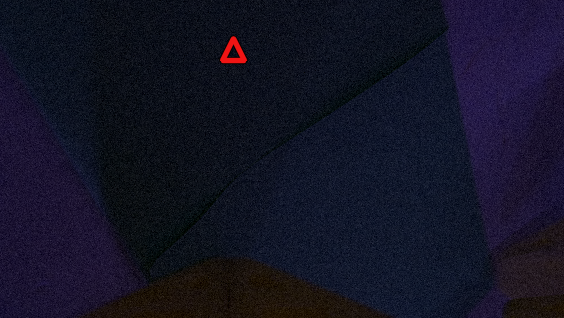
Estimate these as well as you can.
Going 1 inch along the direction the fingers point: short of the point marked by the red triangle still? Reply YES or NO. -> NO
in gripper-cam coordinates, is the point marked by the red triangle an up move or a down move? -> Up
